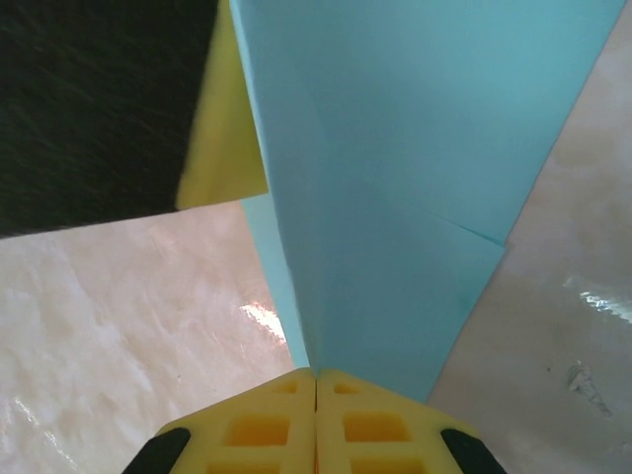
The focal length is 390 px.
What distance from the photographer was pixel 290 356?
12.2cm

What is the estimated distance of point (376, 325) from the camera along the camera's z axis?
10.7 centimetres

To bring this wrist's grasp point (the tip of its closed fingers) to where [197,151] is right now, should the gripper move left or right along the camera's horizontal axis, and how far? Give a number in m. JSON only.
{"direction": "left", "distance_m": 0.018}

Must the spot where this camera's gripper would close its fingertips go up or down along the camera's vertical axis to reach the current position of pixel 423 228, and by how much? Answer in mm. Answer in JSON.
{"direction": "up", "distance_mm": 39}

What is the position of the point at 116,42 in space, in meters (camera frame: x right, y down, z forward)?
(-0.025, -0.025, 0.048)

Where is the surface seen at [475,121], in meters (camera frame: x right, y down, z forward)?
(0.039, -0.030, 0.096)

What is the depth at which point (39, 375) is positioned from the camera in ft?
0.569

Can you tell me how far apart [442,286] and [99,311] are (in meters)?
0.134

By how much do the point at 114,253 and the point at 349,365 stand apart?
10.2 cm

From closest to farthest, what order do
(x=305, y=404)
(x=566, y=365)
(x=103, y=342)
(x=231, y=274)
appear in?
(x=305, y=404), (x=566, y=365), (x=231, y=274), (x=103, y=342)

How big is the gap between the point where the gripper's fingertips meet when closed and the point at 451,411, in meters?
0.038

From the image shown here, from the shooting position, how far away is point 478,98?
0.311 feet

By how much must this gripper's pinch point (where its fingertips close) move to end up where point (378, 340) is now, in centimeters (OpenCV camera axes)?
(1.7, -0.8, 1.4)

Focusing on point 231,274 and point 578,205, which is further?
point 231,274

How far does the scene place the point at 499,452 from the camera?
0.323 ft

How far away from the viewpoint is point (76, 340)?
0.162m

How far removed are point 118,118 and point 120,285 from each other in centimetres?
11.7

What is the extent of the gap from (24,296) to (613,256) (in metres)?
0.221

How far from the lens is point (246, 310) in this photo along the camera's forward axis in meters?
0.128

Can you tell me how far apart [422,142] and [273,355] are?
78 millimetres

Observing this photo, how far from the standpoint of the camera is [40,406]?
17.4cm

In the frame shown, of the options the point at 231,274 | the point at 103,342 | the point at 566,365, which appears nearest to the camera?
the point at 566,365

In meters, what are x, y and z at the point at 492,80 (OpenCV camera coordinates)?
(0.043, -0.039, 0.093)

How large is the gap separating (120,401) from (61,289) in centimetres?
5.5

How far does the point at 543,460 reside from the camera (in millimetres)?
95

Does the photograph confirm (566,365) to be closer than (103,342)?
Yes

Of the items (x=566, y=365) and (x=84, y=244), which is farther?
(x=84, y=244)
